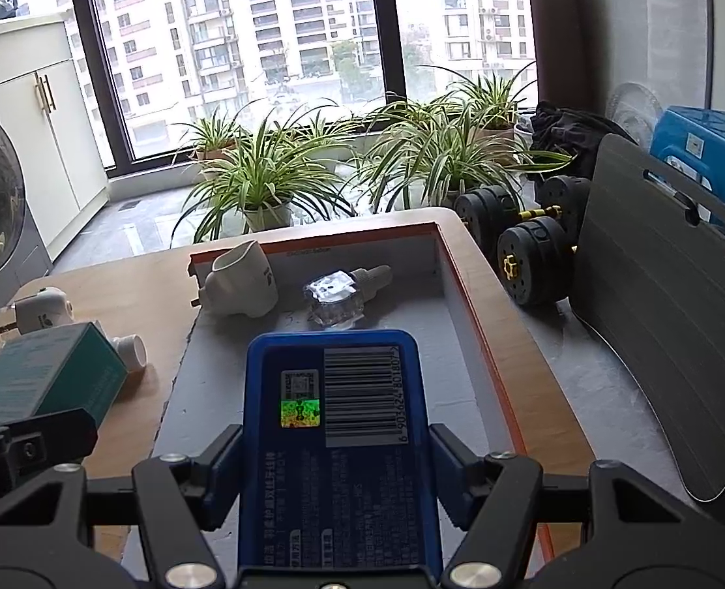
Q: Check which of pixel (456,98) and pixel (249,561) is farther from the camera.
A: Pixel (456,98).
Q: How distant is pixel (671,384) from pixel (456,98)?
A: About 1334 mm.
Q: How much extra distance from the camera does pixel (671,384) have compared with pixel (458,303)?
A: About 297 mm.
